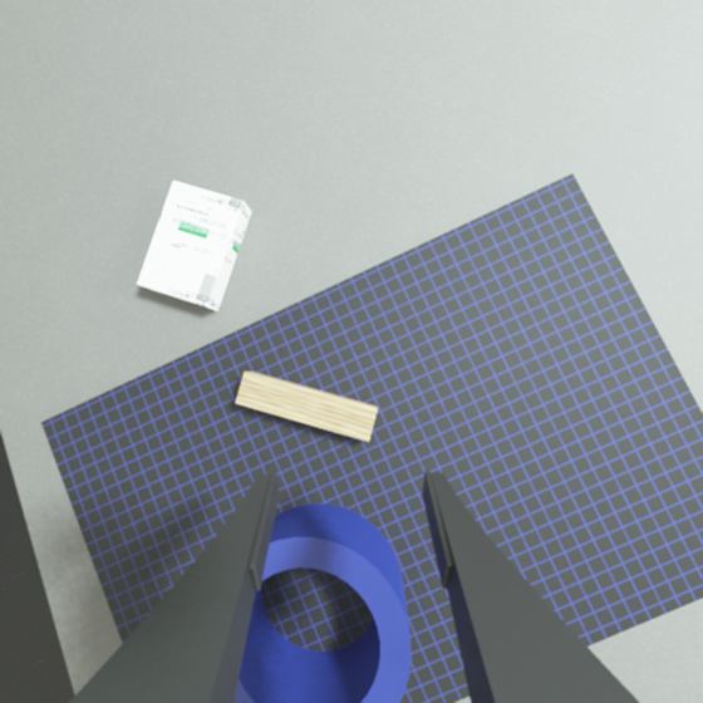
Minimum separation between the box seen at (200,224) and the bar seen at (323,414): 0.049 metres
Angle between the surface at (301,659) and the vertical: 0°
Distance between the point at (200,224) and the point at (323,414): 0.147 metres
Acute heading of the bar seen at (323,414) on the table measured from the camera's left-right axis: 15°
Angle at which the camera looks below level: 85°
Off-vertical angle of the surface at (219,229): 90°
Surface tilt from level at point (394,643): 0°
